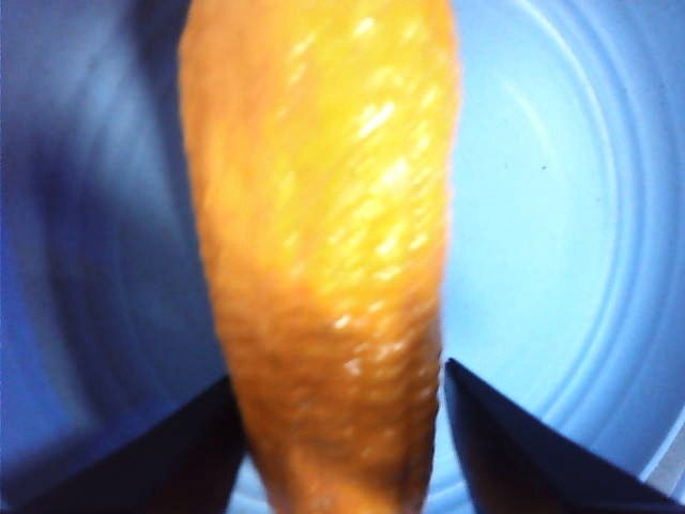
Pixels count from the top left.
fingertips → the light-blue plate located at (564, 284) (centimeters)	9.0
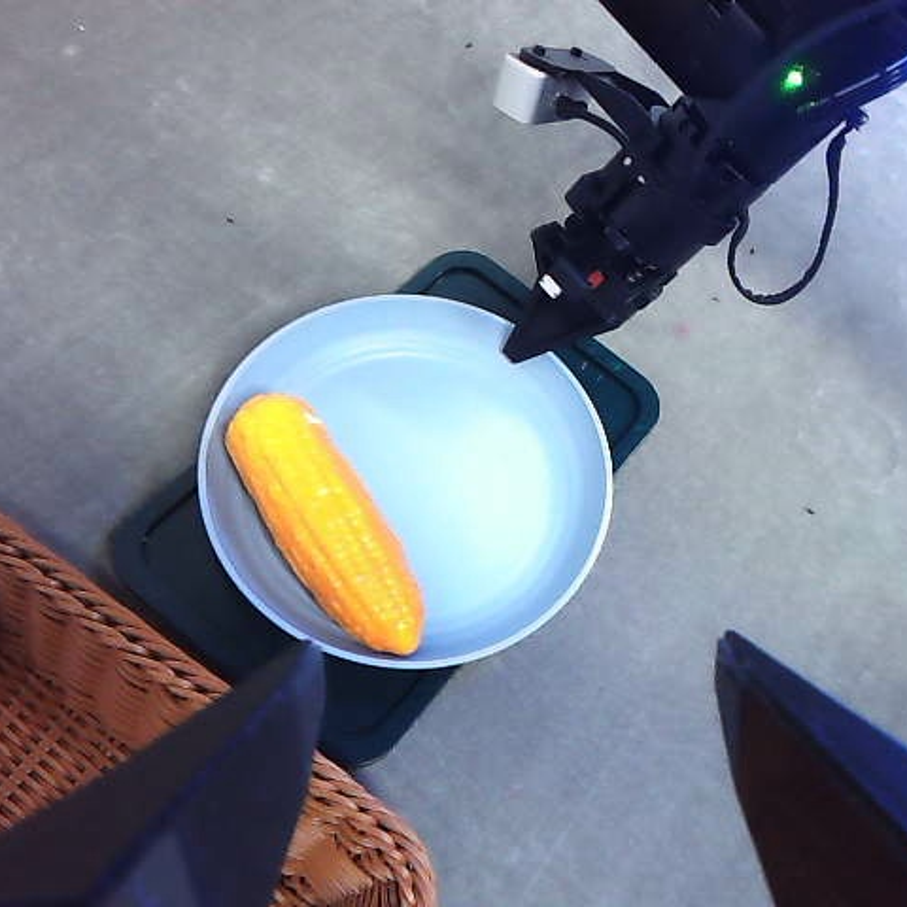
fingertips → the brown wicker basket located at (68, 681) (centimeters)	31.1
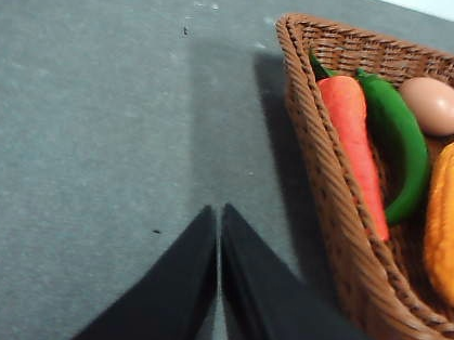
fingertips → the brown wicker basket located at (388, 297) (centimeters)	10.9
